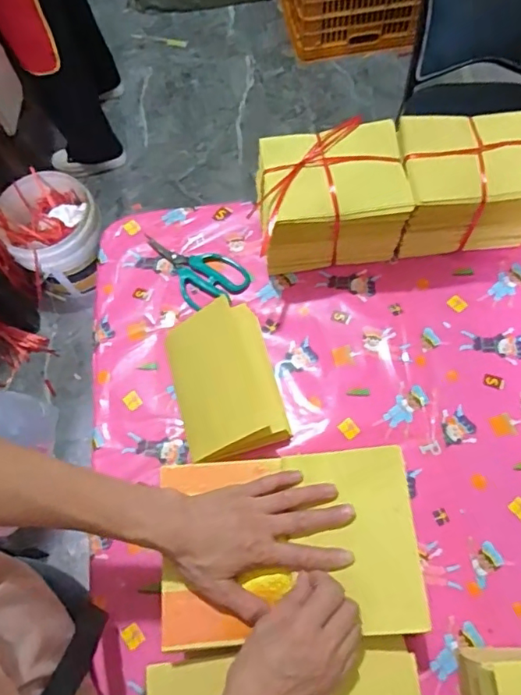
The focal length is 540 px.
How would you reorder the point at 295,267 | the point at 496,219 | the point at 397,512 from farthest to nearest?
the point at 295,267 → the point at 496,219 → the point at 397,512

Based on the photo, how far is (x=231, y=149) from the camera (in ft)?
5.306

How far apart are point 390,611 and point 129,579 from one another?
0.878 ft

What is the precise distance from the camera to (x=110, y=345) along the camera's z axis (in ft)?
2.210

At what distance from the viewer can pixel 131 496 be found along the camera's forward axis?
0.445 meters

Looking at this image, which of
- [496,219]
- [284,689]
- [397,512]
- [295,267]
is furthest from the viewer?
[295,267]

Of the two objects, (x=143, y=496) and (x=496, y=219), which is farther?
(x=496, y=219)

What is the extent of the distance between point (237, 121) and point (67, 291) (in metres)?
0.746

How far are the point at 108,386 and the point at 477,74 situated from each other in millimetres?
1055

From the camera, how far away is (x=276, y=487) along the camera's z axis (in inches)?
19.89

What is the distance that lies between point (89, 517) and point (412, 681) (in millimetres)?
312

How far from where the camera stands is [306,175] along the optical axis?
602 millimetres

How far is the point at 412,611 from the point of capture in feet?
1.529

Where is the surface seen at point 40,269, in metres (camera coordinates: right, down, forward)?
(-0.549, -0.195, 1.334)

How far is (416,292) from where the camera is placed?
677 mm

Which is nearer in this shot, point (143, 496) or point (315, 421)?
point (143, 496)

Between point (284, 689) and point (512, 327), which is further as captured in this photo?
point (512, 327)

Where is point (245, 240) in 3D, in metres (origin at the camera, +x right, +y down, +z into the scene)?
(-0.020, -0.143, 0.713)

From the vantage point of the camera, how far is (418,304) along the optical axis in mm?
672

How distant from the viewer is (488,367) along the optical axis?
63.8cm

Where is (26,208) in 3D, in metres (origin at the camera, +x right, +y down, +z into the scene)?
(-0.602, -0.357, 1.370)

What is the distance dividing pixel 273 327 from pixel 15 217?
1009mm

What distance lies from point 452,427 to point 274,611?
288mm
